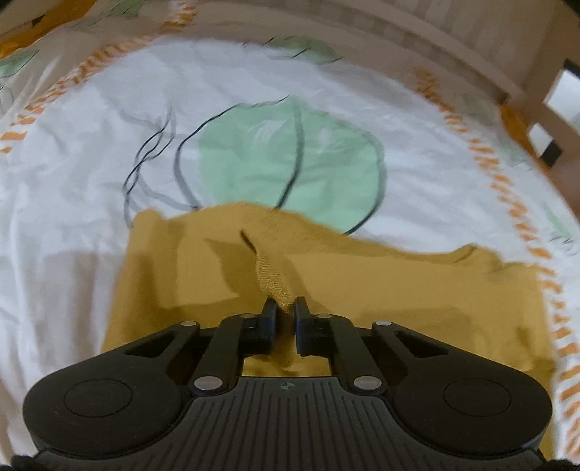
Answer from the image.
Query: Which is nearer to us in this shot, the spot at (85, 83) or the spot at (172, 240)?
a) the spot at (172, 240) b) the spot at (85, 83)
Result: a
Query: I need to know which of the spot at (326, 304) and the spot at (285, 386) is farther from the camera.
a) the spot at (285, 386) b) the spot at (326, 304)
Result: b
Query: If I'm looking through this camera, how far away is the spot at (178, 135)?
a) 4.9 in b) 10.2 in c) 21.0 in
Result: b
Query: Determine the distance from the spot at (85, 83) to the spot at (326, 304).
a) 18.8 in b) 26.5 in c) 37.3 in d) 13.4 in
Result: a
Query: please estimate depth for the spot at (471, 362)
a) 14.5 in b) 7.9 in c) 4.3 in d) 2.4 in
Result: d
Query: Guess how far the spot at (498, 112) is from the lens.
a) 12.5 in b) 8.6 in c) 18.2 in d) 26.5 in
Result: d
